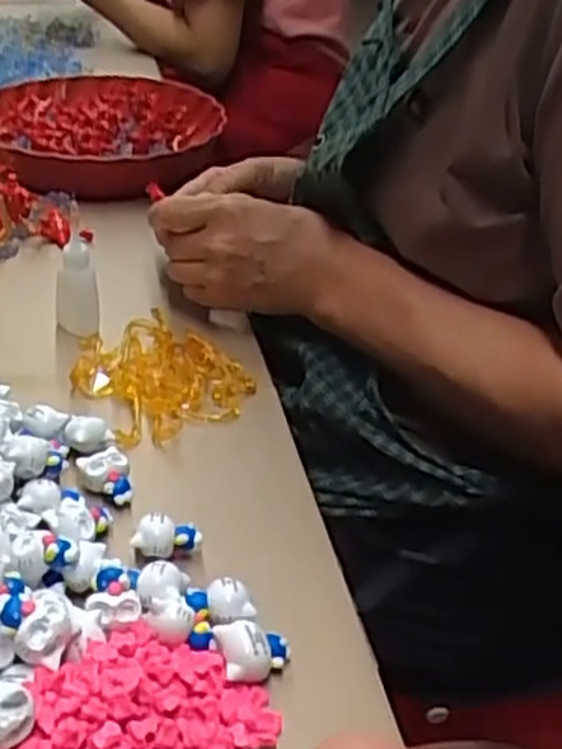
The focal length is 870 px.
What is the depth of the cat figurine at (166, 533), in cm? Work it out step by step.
Opposite edges: (130, 539), (202, 539)
Real size ≈ 3.6 cm
Apparent size = 202 - 130 = 72 px
Depth = focal length · real size / apparent size = 870 · 3.6 / 72 = 43.5 cm
